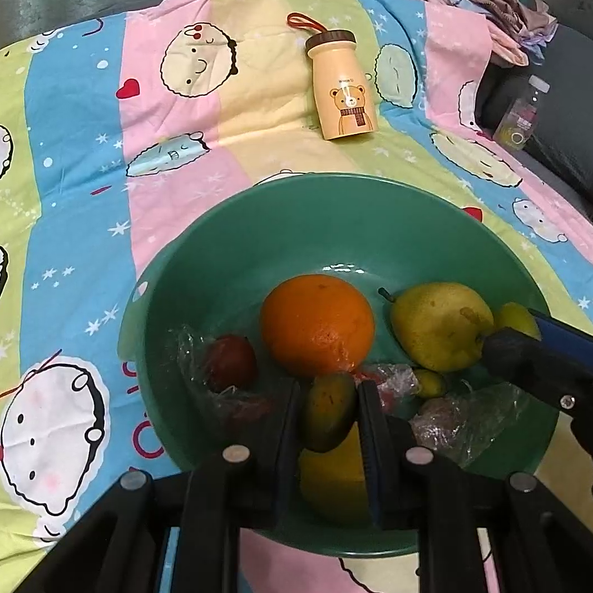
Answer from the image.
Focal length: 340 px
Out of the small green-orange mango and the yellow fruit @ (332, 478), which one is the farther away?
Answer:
The yellow fruit
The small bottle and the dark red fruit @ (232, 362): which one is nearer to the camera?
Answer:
The dark red fruit
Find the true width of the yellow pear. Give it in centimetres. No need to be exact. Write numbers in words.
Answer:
Six centimetres
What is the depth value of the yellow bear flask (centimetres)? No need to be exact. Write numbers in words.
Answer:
Thirty-four centimetres
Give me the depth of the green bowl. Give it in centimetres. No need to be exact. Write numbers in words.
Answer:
Seventeen centimetres
